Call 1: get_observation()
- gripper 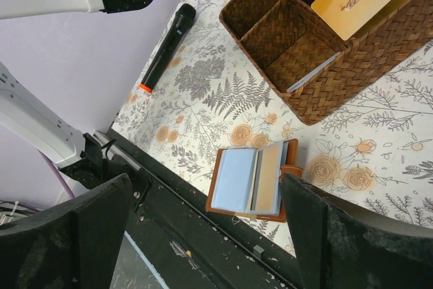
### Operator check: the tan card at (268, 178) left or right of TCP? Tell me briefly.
Right!

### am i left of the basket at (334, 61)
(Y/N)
Y

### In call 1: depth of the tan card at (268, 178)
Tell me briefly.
The tan card at (268, 178) sits about 33.6 cm away.

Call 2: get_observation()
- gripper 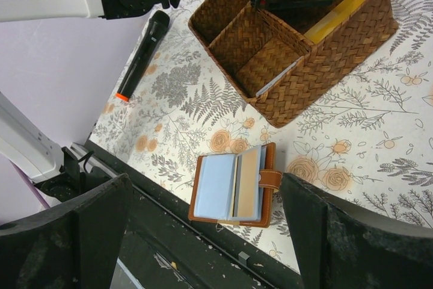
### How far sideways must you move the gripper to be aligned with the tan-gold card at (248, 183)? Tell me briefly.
5.2 cm to the right or so.

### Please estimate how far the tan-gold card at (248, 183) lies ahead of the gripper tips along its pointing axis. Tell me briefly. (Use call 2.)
9.6 cm along the approach axis.

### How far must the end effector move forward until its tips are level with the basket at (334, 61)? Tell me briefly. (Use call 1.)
Approximately 16.6 cm.

